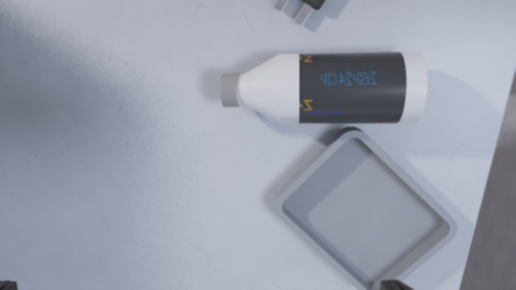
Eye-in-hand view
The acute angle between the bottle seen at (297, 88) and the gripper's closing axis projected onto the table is 1°.
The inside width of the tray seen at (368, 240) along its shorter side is 0.10 m.
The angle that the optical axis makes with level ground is 77°.
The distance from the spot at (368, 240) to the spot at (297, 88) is 0.17 m.
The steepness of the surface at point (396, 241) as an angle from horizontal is 0°.
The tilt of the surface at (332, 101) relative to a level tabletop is 15°.
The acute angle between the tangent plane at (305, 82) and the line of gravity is 76°.
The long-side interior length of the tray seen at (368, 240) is 0.13 m.
